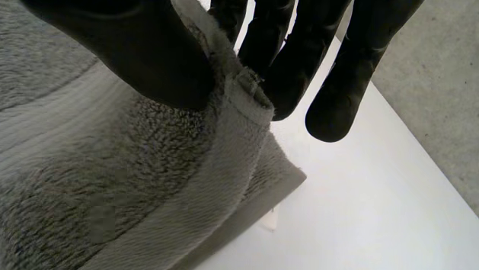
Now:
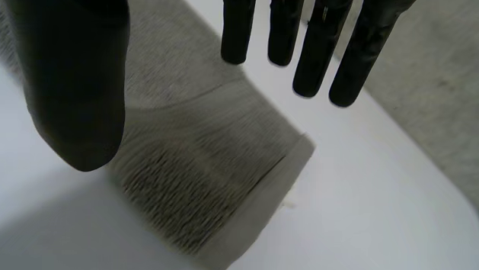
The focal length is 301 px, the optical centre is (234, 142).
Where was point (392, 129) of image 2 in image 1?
[418, 157]
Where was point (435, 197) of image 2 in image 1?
[456, 238]
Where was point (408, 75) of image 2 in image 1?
[444, 101]
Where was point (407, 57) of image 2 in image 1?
[444, 82]
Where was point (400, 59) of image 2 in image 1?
[437, 84]
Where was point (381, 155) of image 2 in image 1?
[396, 185]
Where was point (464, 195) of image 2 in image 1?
out of view
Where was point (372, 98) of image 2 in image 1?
[401, 122]
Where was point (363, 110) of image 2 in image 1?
[386, 135]
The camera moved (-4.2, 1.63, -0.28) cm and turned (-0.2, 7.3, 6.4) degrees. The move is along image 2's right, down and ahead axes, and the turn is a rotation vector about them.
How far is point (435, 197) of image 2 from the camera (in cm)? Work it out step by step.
In image 1: (456, 238)
Lens distortion: small
With the camera's turn undone = (456, 238) rotated by (0.2, -7.3, -6.4) degrees = (410, 208)
Shift in x = 410 - 435 = -25 px
Pixels from centre = 410 - 234 = 176 px
Depth = (focal length × move right - pixels from centre × move ahead) / shift = (301 × (-4.2) - 176 × (-0.28)) / (-25) = (-1264.2 - (-49.28)) / (-25) = -1214.92 / (-25) = 48.6 cm
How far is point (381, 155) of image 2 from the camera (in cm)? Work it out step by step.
In image 1: (396, 185)
Lens distortion: small
With the camera's turn undone = (396, 185) rotated by (0.2, -7.3, -6.4) degrees = (353, 166)
Shift in x = 353 - 381 = -28 px
Pixels from centre = 353 - 234 = 119 px
Depth = (focal length × move right - pixels from centre × move ahead) / shift = (301 × (-4.2) - 119 × (-0.28)) / (-28) = (-1264.2 - (-33.32)) / (-28) = -1230.88 / (-28) = 44.0 cm
